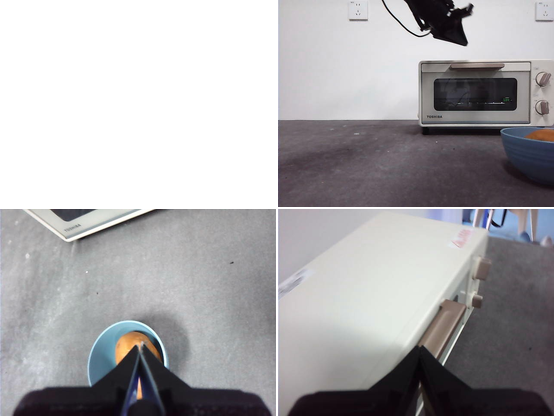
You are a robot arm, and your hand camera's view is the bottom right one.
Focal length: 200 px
In camera coordinates, pixel [287, 373] has a depth of 17.6 centimeters.
Pixel [456, 229] and the handle located at [443, 325] differ in depth, and the closer of them is the handle located at [443, 325].
Between pixel [346, 315] and pixel [289, 284], the nearer to the camera turns out to be pixel [346, 315].
Along the camera's viewing axis, pixel [389, 332] is 19.0 centimeters out.
The camera is separated from pixel [366, 300] by 22.2 centimeters.
The camera sees pixel [355, 317] at a depth of 20.8 centimeters.
